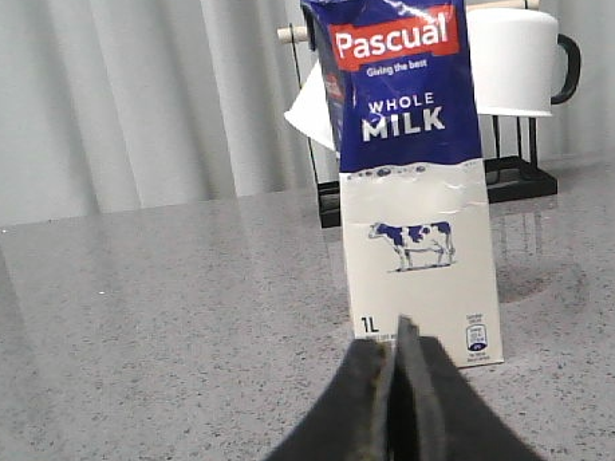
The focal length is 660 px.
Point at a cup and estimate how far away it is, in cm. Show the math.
Position in the image: (512, 40)
Opposite edges: (523, 10), (523, 115)
Size in pixels = 115 − 10 = 105 px
True size ≈ 8.7 cm
Distance from the camera = focal length × true size / size in pixels = 660 × 8.7 / 105 = 54.7 cm
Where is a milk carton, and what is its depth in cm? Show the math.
Position in the image: (386, 14)
Opposite edges: (340, 168), (480, 153)
Size in pixels = √((480 − 340)² + (168 − 153)²) = 141 px
True size ≈ 6.4 cm
Distance from the camera = focal length × true size / size in pixels = 660 × 6.4 / 141 = 30.0 cm
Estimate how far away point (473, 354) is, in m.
0.34
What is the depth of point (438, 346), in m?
0.11
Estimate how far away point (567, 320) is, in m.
0.38
